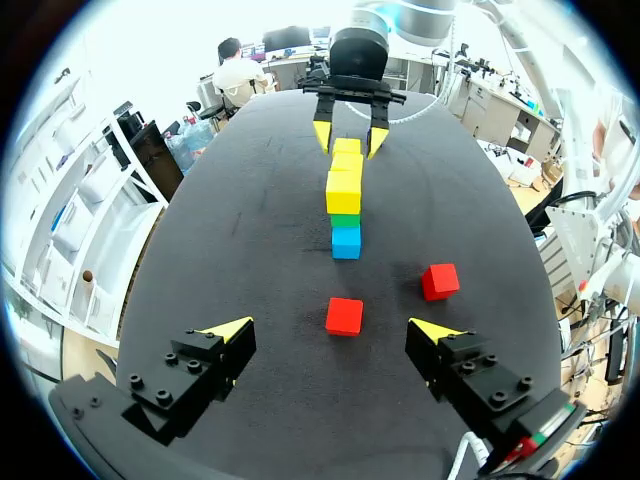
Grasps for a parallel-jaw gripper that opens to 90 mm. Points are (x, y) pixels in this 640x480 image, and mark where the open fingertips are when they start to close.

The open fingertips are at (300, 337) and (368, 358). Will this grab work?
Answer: No

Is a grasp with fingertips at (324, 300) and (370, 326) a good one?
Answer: Yes

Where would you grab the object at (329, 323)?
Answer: [[318, 317], [370, 322]]

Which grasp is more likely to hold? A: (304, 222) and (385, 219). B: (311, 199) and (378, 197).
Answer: B

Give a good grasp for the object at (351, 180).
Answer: [[323, 182], [371, 185]]

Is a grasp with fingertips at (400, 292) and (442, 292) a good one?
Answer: No

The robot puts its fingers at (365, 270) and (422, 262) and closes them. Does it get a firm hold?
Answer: No

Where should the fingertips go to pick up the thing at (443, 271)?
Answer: [[410, 291], [458, 274]]

